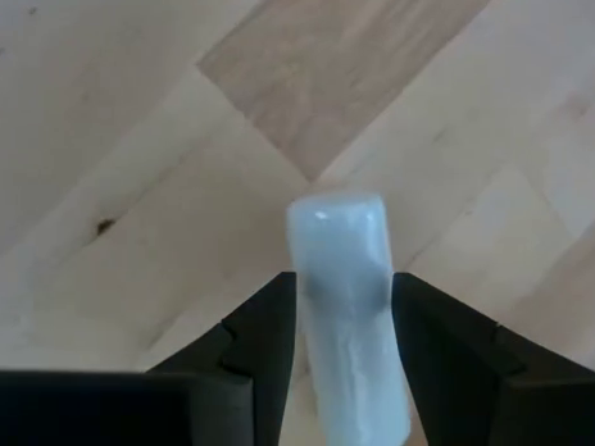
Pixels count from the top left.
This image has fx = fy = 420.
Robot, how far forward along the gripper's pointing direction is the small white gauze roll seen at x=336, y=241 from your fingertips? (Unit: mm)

About 9 millimeters.

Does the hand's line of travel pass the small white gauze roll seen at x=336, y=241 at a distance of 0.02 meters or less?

Yes.

